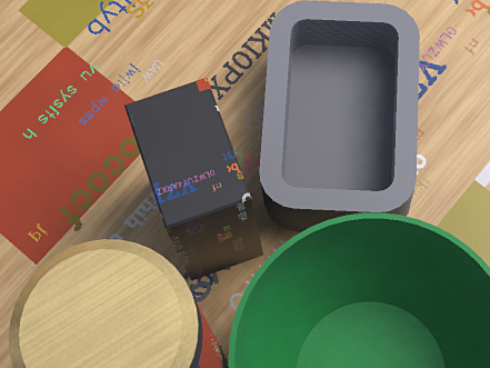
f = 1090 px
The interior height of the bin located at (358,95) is 0.024 metres.
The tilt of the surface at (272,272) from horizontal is 81 deg.
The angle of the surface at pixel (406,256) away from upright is 23 deg.
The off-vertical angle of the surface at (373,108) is 90 deg.
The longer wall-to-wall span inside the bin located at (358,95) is 0.072 metres.
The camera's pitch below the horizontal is 71 deg.
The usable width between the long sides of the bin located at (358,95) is 0.044 metres.
